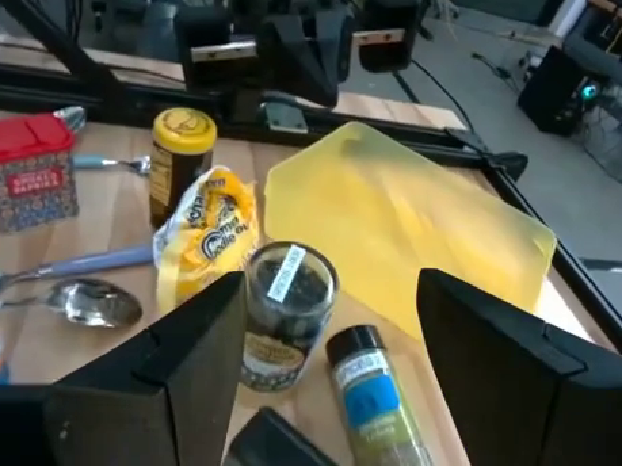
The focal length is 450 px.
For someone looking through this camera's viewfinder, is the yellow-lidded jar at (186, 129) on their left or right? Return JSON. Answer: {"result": "left"}
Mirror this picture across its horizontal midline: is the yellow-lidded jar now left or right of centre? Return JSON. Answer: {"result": "left"}
